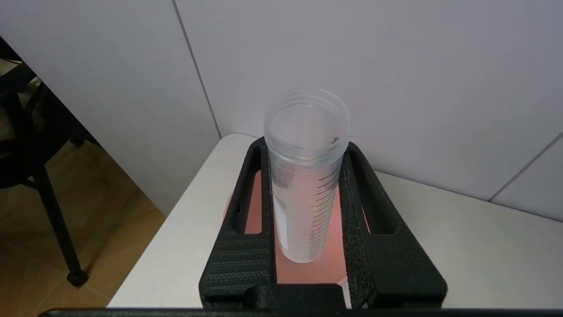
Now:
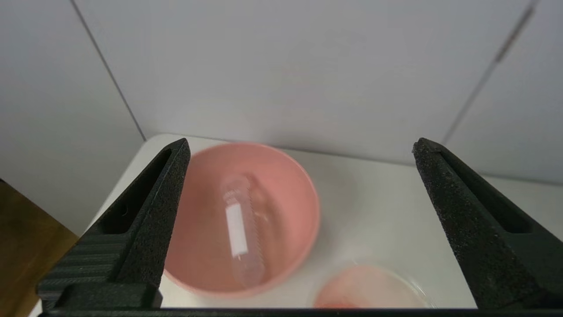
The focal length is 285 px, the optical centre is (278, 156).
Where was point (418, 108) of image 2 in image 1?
[489, 145]
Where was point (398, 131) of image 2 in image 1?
[464, 163]
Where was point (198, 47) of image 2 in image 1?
[279, 68]
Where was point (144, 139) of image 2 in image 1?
[220, 136]
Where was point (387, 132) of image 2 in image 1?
[452, 162]
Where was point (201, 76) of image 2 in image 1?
[277, 91]
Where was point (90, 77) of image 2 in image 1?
[184, 82]
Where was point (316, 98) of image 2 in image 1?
[383, 122]
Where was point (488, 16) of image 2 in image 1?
out of view
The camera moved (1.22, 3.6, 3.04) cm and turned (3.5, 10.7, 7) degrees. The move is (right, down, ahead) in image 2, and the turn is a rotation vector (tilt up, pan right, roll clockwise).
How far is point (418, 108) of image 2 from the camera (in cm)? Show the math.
Same point in image 1: (489, 145)
Lens distortion: small
With the camera's turn undone = (489, 145) rotated by (-3.5, -10.7, -7) degrees = (414, 143)
Shift in y = 143 - 108 = 35 px
Pixels from centre = 143 - 156 = -13 px
Depth = (focal length × move down - pixels from centre × move ahead) / shift = (285 × 3.6 - (-13) × 3.04) / 35 = (1026 - (-39.52)) / 35 = 1065.52 / 35 = 30.4 cm
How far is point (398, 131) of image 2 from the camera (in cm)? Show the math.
Same point in image 1: (464, 163)
Lens distortion: small
With the camera's turn undone = (464, 163) rotated by (-3.5, -10.7, -7) degrees = (396, 161)
Shift in y = 161 - 131 = 30 px
Pixels from centre = 161 - 156 = 5 px
Depth = (focal length × move down - pixels from centre × move ahead) / shift = (285 × 3.6 - 5 × 3.04) / 30 = (1026 - 15.2) / 30 = 1010.8 / 30 = 33.7 cm
